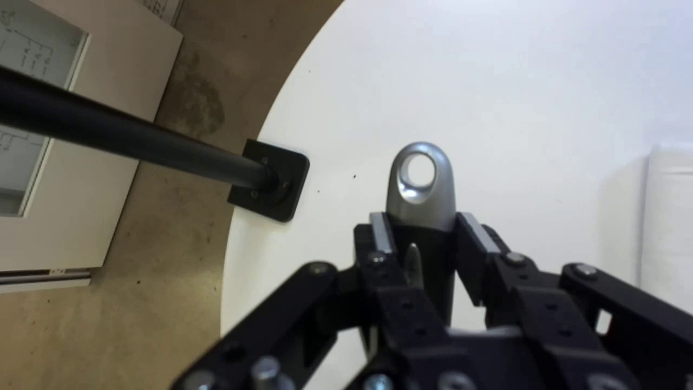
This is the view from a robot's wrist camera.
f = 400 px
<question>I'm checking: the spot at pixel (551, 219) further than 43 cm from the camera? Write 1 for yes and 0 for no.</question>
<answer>0</answer>
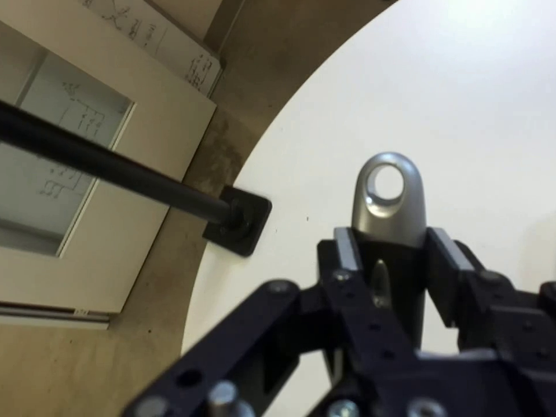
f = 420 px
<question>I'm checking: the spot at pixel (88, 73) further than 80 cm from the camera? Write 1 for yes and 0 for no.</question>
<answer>1</answer>
